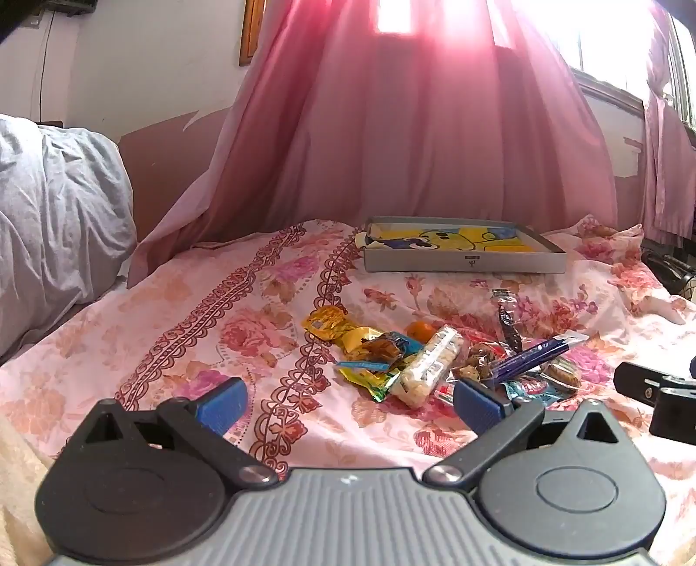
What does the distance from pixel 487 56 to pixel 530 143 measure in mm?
263

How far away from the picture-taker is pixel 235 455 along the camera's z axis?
0.065 meters

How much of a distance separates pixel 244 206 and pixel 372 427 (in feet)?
2.154

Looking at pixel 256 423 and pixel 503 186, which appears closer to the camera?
pixel 256 423

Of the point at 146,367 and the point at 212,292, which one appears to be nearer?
the point at 146,367

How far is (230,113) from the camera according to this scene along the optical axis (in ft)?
1.664

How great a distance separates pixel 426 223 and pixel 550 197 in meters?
0.363

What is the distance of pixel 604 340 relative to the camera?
0.392 meters

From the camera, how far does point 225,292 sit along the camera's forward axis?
1.609ft

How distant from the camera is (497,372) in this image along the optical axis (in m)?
0.343

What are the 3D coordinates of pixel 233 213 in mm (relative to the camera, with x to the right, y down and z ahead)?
(-290, -219, 741)

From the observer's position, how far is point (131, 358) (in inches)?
12.90

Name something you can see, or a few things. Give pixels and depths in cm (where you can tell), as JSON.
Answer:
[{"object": "orange", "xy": [419, 331], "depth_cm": 39.8}, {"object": "long white bar", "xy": [428, 366], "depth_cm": 32.3}, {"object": "gold wrapper", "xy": [369, 348], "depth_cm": 36.1}, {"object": "yellow packet", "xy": [326, 325], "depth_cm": 42.5}, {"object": "grey pillow", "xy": [52, 218]}, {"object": "bed", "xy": [183, 314], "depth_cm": 42.3}]

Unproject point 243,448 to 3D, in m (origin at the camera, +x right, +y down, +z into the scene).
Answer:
(-0.091, 0.124, 0.242)

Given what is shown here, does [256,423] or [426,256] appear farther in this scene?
[426,256]

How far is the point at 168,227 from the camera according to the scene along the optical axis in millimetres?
541

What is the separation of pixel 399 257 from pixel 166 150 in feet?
2.887

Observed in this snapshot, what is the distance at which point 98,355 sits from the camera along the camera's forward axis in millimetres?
320
